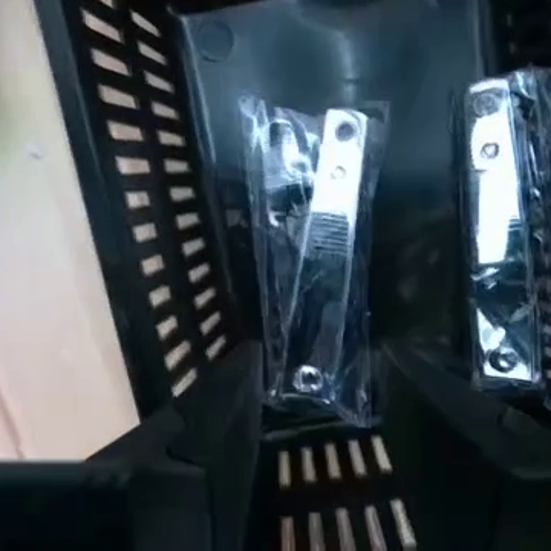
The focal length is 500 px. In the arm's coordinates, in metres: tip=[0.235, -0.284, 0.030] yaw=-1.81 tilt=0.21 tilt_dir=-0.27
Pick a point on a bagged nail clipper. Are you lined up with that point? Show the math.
Bagged nail clipper: at (312, 159)
Where the gripper would land: (311, 329)
Offset right in the picture: about 0.000 m
Offset up in the picture: about 0.045 m
Picture right, in the arm's axes = (cos(yaw), sin(yaw)) = (cos(-1.81), sin(-1.81)) = (-0.237, -0.972)
Picture up, in the arm's axes = (-sin(yaw), cos(yaw)) = (0.972, -0.237)
Move = offset right * picture right + offset up * picture up = 0.000 * (-0.237, -0.972) + 0.045 * (0.972, -0.237) = (0.044, -0.011) m
New position = tip + move = (0.235, -0.284) + (0.044, -0.011) = (0.279, -0.295) m
Distance to move = sqrt(0.044^2 + (-0.011)^2) = 0.045 m
Lined up (within 0.02 m)? 0.045 >= 0.02, so no
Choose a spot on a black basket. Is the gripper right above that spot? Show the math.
Black basket: at (302, 484)
Where the gripper would land: (311, 329)
Offset right in the picture: about -0.002 m
Offset up in the picture: about -0.041 m
Picture right, in the arm's axes = (cos(yaw), sin(yaw)) = (cos(-1.81), sin(-1.81)) = (-0.237, -0.972)
Picture up, in the arm's axes = (-sin(yaw), cos(yaw)) = (0.972, -0.237)
Move = offset right * picture right + offset up * picture up = -0.002 * (-0.237, -0.972) + (-0.041) * (0.972, -0.237) = (-0.039, 0.012) m
New position = tip + move = (0.235, -0.284) + (-0.039, 0.012) = (0.196, -0.272) m
Distance to move = sqrt((-0.039)^2 + 0.012^2) = 0.041 m
Lined up (within 0.02 m)? 0.041 >= 0.02, so no
